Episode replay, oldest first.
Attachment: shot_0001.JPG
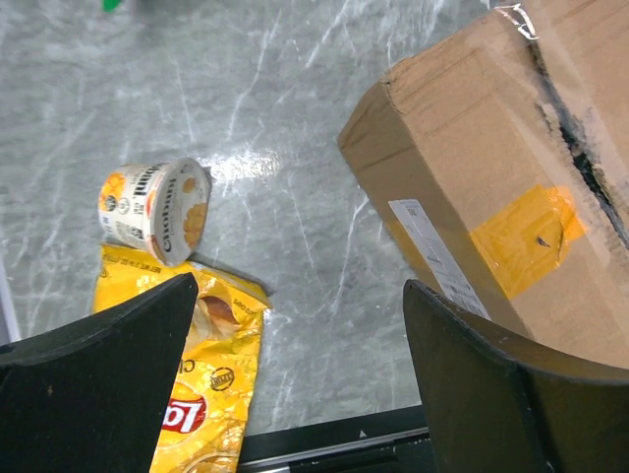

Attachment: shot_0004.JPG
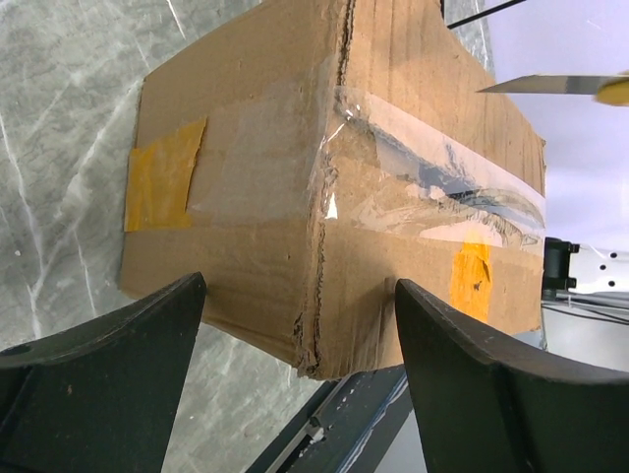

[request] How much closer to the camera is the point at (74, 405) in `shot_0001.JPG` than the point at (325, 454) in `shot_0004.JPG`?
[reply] 32.0 centimetres
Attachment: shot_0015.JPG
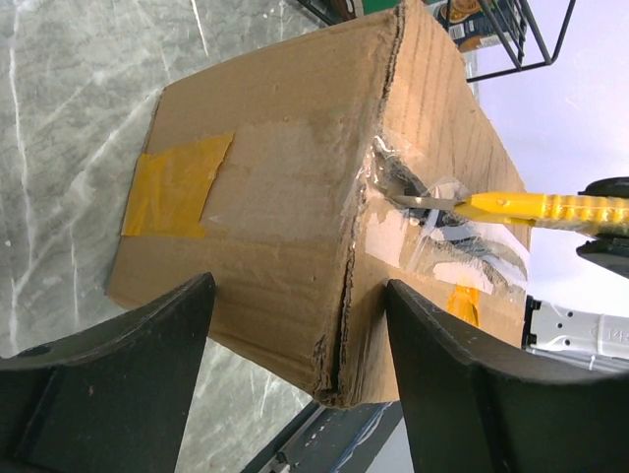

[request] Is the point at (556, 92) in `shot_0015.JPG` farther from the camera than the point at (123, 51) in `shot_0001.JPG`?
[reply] yes
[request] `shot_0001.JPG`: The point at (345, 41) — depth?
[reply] 37.6 centimetres
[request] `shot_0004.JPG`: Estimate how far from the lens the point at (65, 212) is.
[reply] 22.6 centimetres
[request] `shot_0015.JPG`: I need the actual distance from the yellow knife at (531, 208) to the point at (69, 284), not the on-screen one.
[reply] 23.7 centimetres
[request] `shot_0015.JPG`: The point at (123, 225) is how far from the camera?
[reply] 23.9 centimetres
